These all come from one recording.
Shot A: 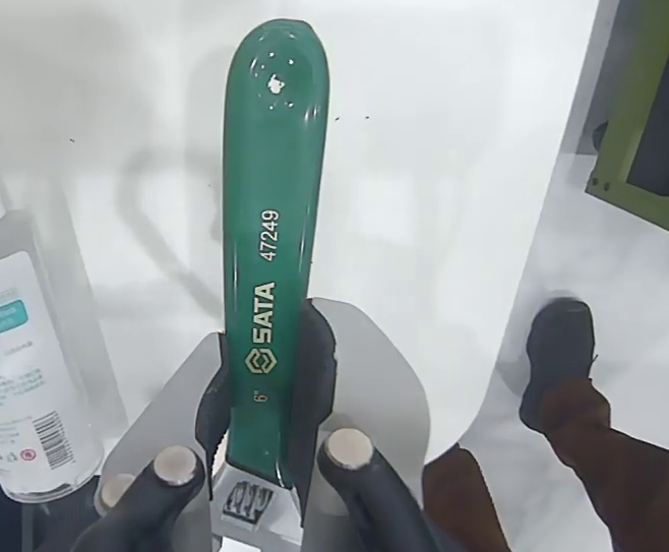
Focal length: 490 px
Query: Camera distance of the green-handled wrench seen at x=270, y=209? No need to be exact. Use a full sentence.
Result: The range from the camera to the green-handled wrench seen at x=270, y=209 is 109 mm.
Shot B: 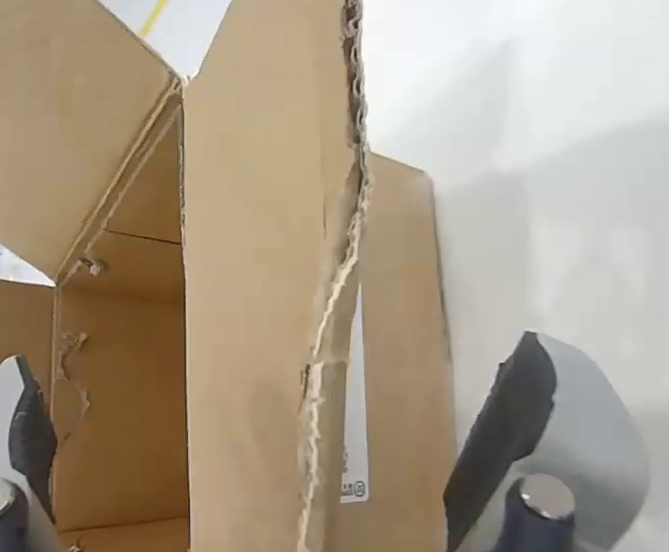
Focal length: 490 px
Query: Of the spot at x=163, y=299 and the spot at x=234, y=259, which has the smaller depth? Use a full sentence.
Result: Between the spot at x=163, y=299 and the spot at x=234, y=259, the lens is nearest to the spot at x=234, y=259.
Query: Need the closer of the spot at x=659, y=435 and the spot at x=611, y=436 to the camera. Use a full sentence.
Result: Looking at the spot at x=659, y=435 and the spot at x=611, y=436, the camera sits closer to the spot at x=611, y=436.
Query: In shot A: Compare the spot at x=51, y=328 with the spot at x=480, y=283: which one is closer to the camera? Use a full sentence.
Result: Between the spot at x=51, y=328 and the spot at x=480, y=283, the one more in the foreground is the spot at x=51, y=328.
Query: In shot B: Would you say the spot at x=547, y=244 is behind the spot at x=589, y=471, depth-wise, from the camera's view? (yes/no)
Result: yes
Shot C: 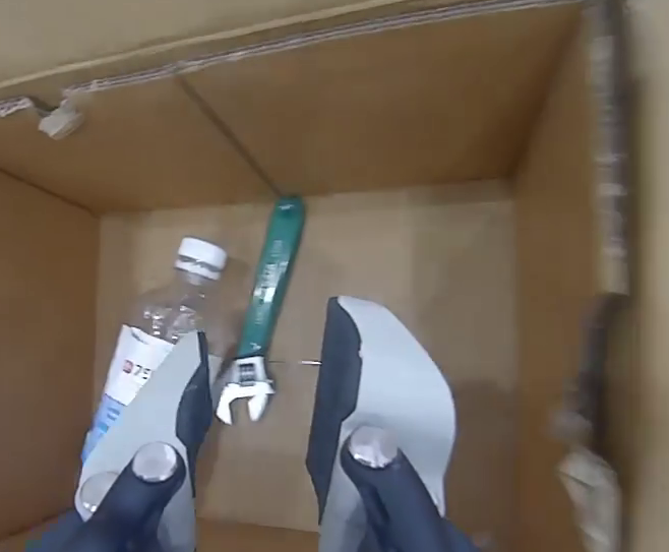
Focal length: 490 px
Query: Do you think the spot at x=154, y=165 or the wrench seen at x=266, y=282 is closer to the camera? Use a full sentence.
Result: Of the spot at x=154, y=165 and the wrench seen at x=266, y=282, the one in front from the camera's view is the spot at x=154, y=165.
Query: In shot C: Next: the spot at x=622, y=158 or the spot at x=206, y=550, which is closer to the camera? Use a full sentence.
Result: Of the spot at x=206, y=550 and the spot at x=622, y=158, the one nearer the lens is the spot at x=622, y=158.
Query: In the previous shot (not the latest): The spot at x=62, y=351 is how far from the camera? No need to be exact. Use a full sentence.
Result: Seen from the camera, the spot at x=62, y=351 lies at a depth of 396 mm.
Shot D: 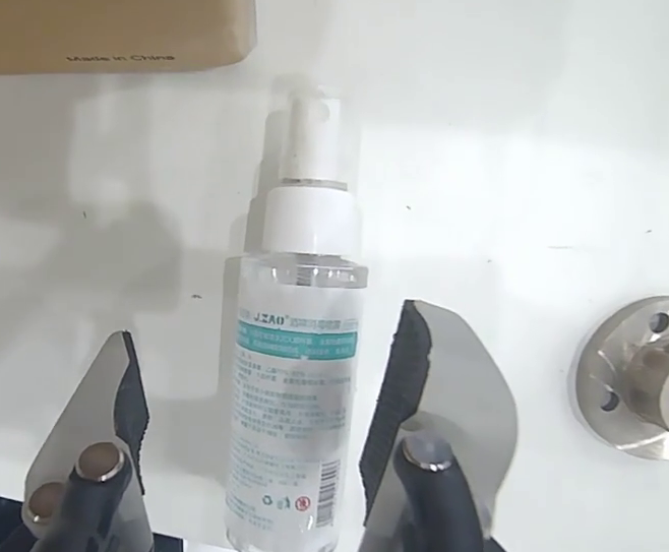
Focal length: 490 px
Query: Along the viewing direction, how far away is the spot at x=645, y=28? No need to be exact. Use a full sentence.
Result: The spot at x=645, y=28 is at a depth of 169 mm.
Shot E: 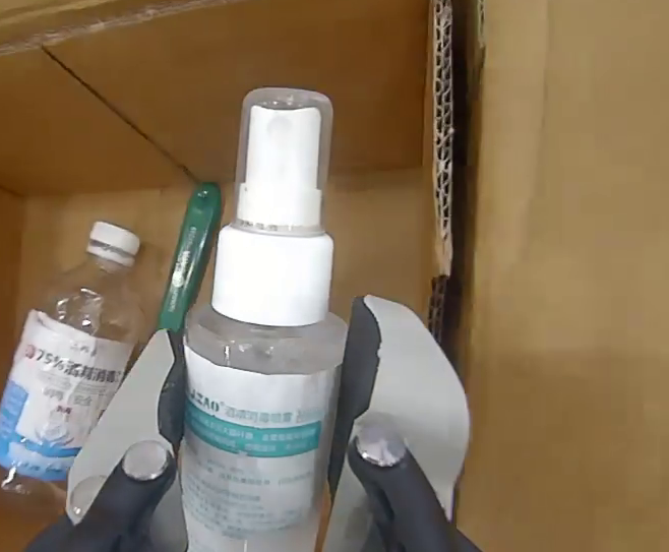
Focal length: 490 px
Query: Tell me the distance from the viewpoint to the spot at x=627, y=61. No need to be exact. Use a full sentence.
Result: The estimated depth of the spot at x=627, y=61 from the camera is 127 mm.
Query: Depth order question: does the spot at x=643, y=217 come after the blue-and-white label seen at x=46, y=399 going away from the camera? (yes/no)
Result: no
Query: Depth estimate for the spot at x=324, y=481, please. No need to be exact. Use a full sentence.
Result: The camera sees the spot at x=324, y=481 at a depth of 120 mm.
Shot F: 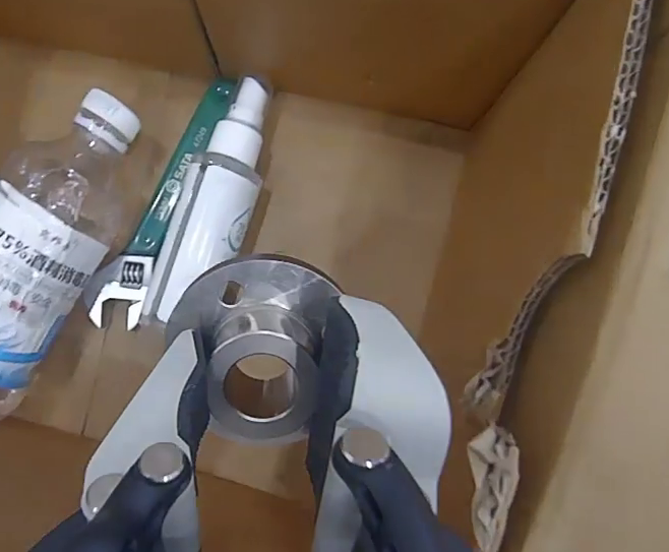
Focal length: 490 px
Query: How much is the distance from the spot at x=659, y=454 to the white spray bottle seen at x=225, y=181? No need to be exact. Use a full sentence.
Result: Measured point to point, the spot at x=659, y=454 and the white spray bottle seen at x=225, y=181 are 203 mm apart.
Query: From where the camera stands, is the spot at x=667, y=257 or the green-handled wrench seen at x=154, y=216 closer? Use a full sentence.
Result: Comparing how far the spot at x=667, y=257 and the green-handled wrench seen at x=154, y=216 are from the camera, the nearer is the spot at x=667, y=257.
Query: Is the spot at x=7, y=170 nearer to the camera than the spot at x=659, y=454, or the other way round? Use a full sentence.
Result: The nearer to the camera, of the spot at x=659, y=454 and the spot at x=7, y=170, is the spot at x=659, y=454.
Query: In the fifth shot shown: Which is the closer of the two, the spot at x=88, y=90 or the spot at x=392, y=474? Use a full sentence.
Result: Of the spot at x=88, y=90 and the spot at x=392, y=474, the one in front from the camera's view is the spot at x=392, y=474.
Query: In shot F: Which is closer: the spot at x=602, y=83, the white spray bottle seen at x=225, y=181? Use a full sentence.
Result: Measured from the camera, the closer of the spot at x=602, y=83 and the white spray bottle seen at x=225, y=181 is the spot at x=602, y=83.
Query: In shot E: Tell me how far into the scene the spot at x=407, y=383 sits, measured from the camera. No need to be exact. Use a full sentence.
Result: The spot at x=407, y=383 is at a depth of 100 mm.
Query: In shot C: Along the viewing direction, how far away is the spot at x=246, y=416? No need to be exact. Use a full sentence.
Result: The spot at x=246, y=416 is at a depth of 319 mm.
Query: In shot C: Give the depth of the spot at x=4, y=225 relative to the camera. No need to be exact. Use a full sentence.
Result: The depth at the spot at x=4, y=225 is 263 mm.
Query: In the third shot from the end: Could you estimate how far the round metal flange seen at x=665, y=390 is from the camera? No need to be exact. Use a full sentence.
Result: The round metal flange seen at x=665, y=390 is at a depth of 152 mm.
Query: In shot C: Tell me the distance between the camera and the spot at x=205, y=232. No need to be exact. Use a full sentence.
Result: The depth of the spot at x=205, y=232 is 340 mm.
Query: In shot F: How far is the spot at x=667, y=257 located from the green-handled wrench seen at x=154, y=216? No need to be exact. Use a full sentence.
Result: The direct distance between the spot at x=667, y=257 and the green-handled wrench seen at x=154, y=216 works out to 231 mm.
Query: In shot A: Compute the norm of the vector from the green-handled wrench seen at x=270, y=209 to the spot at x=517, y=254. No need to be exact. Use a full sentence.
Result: The distance from the green-handled wrench seen at x=270, y=209 to the spot at x=517, y=254 is 95 mm.
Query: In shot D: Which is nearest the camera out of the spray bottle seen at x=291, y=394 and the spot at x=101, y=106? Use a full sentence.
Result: Between the spot at x=101, y=106 and the spray bottle seen at x=291, y=394, the nearer to the camera turns out to be the spray bottle seen at x=291, y=394.
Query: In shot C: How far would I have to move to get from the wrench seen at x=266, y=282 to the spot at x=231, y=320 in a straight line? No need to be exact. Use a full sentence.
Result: In the real scene, the wrench seen at x=266, y=282 and the spot at x=231, y=320 are separated by 39 mm, point to point.
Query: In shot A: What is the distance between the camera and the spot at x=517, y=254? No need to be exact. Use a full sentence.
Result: The camera sees the spot at x=517, y=254 at a depth of 169 mm.
